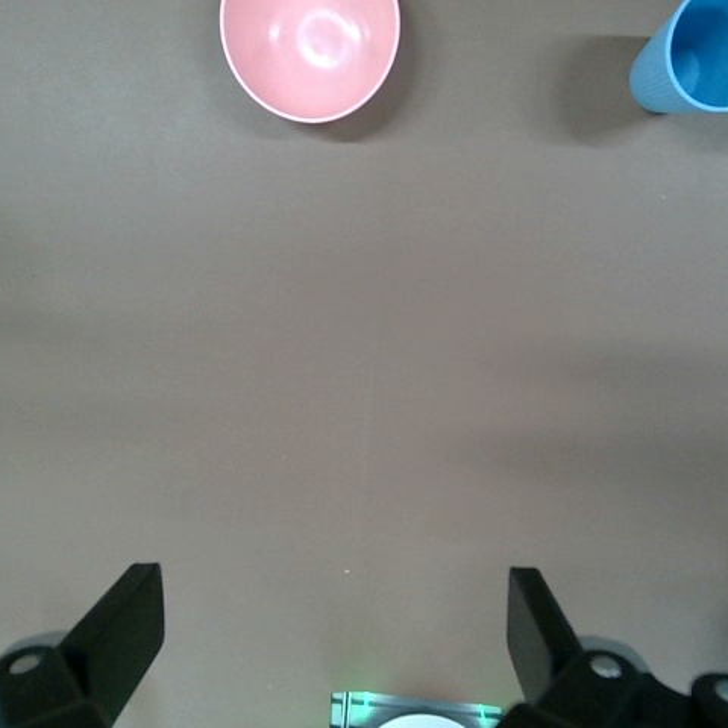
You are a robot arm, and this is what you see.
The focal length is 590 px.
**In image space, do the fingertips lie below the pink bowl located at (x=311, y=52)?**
yes

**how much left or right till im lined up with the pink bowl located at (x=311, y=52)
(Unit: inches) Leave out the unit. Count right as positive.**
-1.6

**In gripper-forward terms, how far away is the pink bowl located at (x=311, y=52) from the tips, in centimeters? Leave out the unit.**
34.7

